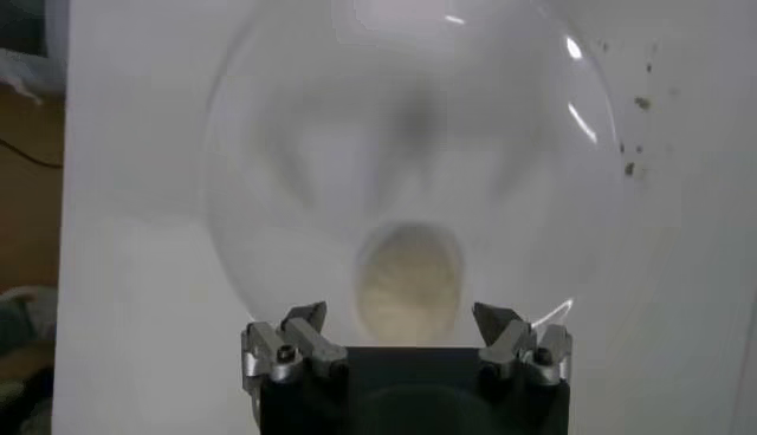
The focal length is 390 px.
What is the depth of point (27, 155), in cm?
85.2
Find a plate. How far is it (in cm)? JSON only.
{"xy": [296, 154], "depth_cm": 29.3}
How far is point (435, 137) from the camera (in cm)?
30.6
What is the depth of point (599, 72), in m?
0.32
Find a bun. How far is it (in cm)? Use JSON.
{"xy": [408, 283], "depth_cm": 31.6}
